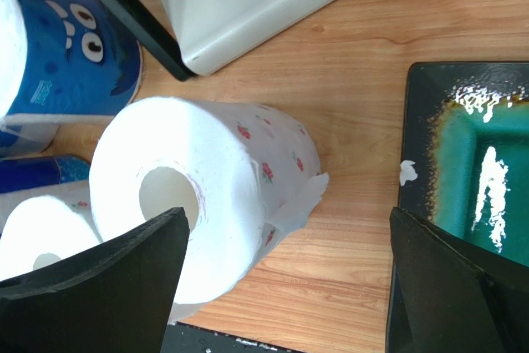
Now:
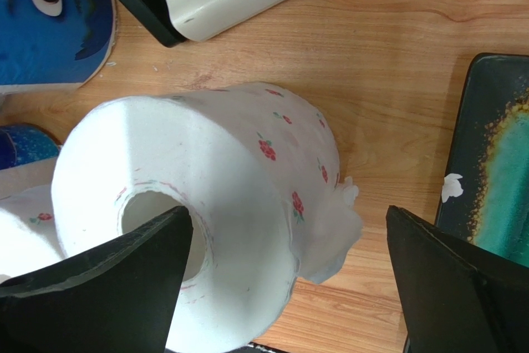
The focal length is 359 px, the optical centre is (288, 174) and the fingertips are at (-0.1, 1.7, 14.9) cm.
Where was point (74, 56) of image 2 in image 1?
[110, 93]
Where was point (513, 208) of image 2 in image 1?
[463, 189]
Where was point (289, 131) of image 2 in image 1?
[266, 127]
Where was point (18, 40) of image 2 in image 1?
[70, 79]
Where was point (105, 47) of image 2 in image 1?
[133, 86]
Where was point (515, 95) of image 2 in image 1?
[447, 93]
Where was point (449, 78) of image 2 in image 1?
[400, 88]
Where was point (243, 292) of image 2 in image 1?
[227, 240]
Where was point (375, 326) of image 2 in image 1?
[364, 314]
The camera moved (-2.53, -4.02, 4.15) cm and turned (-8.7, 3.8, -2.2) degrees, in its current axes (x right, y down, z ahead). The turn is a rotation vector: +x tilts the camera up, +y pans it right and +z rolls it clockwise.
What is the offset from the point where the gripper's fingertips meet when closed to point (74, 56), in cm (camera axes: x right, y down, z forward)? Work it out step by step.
Match in image 1: (110, 93)
Lens distortion: small
Corrected for the turn = (110, 93) rotated by (8.7, -3.8, 2.2) degrees = (74, 21)
Disparity in y = 21 - 56 = -35 px
Pixels from centre = 21 - 174 = -153 px
Depth = (focal length * move down - pixels from centre * move ahead) / disparity = (359 * (-4.02) - (-153) * 4.15) / (-35) = (-1443.18 - (-634.95)) / (-35) = -808.23 / (-35) = 23.1 cm
Right of the camera ≈ -14.0 cm
Down from the camera ≈ -7.6 cm
From the fingertips = (right, down, depth) - fingertips = (-14.0, -7.6, 23.1) - (-0.1, 1.7, 14.9) = (-13.9, -9.3, 8.2) cm
Would the fingertips close on that exact spot? no
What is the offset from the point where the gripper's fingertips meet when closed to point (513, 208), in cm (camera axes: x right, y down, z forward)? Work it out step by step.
Match in image 1: (463, 189)
Lens distortion: small
Corrected for the turn = (463, 189) rotated by (8.7, -3.8, 2.2) degrees = (435, 141)
Disparity in x = 435 - 513 = -78 px
Pixels from centre = 435 - 288 = 147 px
Depth = (focal length * move right - pixels from centre * move ahead) / disparity = (359 * (-2.53) - 147 * 4.15) / (-78) = (-908.27 - 610.05) / (-78) = -1518.32 / (-78) = 19.5 cm
Right of the camera = (x - centre x) * depth / focal length = (513 - 288) * 19.5 / 359 = 12.2 cm
Down from the camera = (y - centre y) * depth / focal length = (208 - 174) * 19.5 / 359 = 1.8 cm
From the fingertips = (right, down, depth) - fingertips = (12.2, 1.8, 19.5) - (-0.1, 1.7, 14.9) = (12.3, 0.1, 4.6) cm
Would the fingertips close on that exact spot? no
